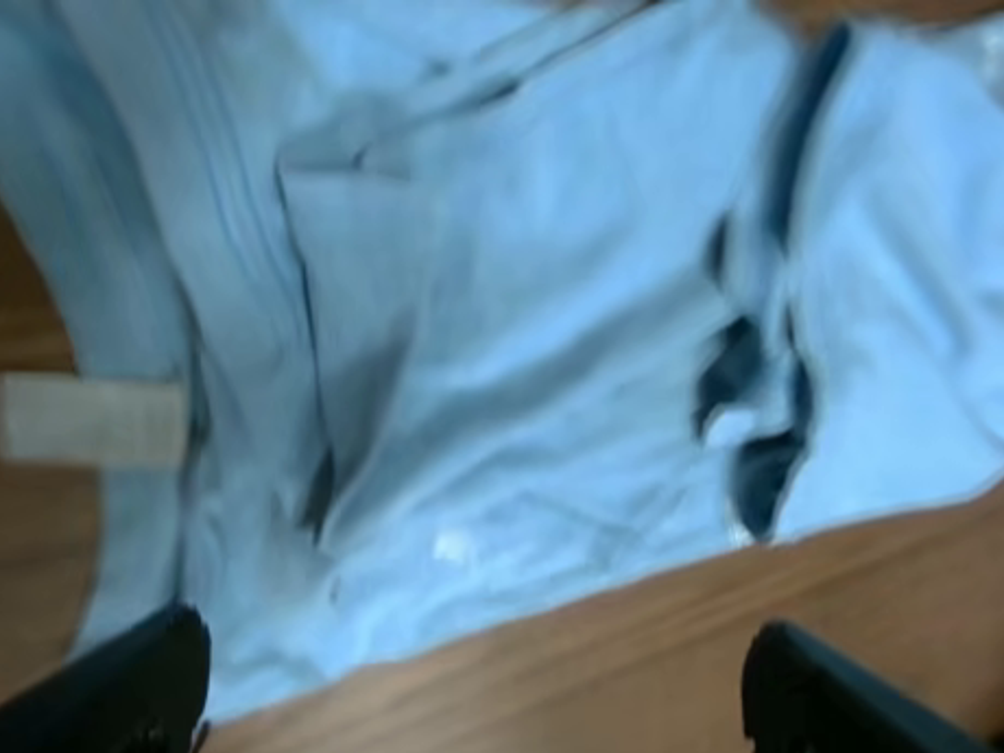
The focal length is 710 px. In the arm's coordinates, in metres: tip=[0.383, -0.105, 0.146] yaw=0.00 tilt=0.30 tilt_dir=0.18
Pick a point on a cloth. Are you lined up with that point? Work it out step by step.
Cloth: pixel (372, 206)
Spot straight below the gripper: (348, 339)
Gap right in the image ≈ 0.010 m
Gap up in the image ≈ 0.037 m
Image right, in the arm's axes = (cos(yaw), sin(yaw)) = (cos(0.00), sin(0.00)) = (1.000, 0.000)
Image up, in the arm's axes = (-sin(yaw), cos(yaw)) = (0.000, 1.000)
Move = gap right × image right + gap up × image up = 0.010 × (1.000, 0.000) + 0.037 × (0.000, 1.000) = (0.010, 0.037) m
Goal = tip + move = (0.383, -0.105) + (0.010, 0.037) = (0.393, -0.068) m
Length of the move = √(0.010² + 0.037²) = 0.038 m
Lined up (within 0.02 m)? 0.038 ≥ 0.02, so no
